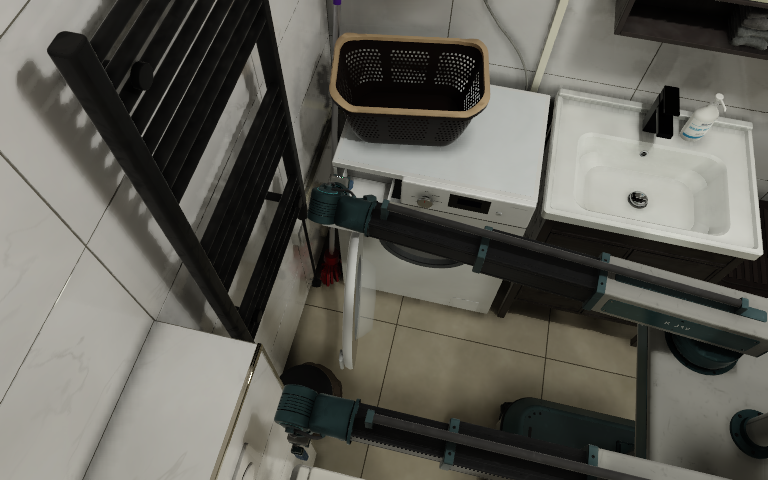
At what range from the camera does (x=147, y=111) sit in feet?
2.49

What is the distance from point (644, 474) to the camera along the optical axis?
0.92m

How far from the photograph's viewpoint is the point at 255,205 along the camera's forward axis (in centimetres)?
128.5

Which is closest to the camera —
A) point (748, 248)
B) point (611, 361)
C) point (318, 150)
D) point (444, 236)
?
point (444, 236)

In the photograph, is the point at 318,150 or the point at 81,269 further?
the point at 318,150

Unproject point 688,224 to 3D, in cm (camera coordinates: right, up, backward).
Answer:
(91.2, 4.6, -174.4)

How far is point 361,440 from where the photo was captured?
97.4 centimetres

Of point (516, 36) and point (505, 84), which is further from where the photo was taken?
point (505, 84)

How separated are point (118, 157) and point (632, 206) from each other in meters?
1.51

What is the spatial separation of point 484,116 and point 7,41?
1377mm

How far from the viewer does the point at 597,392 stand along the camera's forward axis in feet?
7.29

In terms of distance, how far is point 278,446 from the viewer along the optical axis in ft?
4.61

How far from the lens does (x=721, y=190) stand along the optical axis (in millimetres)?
1713

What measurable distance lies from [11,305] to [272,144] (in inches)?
27.81

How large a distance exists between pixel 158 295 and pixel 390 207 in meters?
0.46

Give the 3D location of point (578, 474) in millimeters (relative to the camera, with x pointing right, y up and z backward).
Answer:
(308, -371, -922)

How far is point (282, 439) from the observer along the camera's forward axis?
4.706ft

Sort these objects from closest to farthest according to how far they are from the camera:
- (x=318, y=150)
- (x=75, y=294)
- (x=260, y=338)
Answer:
(x=75, y=294), (x=260, y=338), (x=318, y=150)

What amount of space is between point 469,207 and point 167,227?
0.99m

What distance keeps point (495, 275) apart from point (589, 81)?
955mm

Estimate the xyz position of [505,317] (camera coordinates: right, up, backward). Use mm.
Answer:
(493, -314, -2362)

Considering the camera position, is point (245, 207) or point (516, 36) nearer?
point (245, 207)

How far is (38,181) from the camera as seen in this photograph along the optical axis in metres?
0.70
